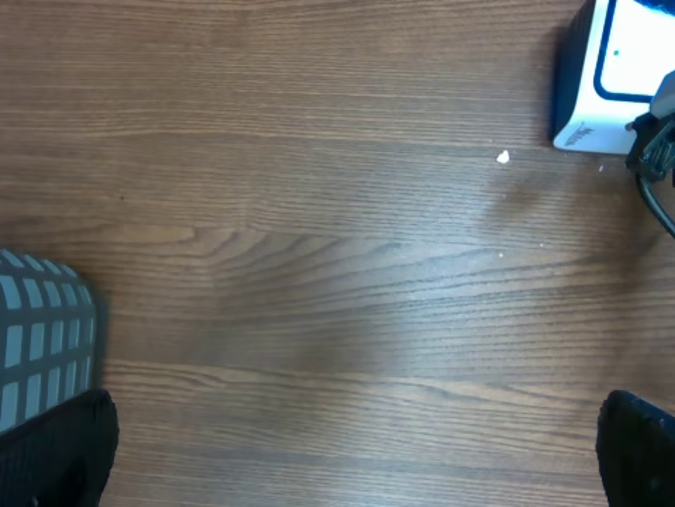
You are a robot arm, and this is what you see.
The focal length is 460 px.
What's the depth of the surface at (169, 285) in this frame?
approximately 41.9 cm
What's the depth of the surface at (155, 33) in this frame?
approximately 43.7 cm
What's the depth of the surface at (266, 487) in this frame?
approximately 40.3 cm
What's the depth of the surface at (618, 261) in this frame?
approximately 40.0 cm
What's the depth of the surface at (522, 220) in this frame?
approximately 40.7 cm
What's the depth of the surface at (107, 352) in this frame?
approximately 41.8 cm
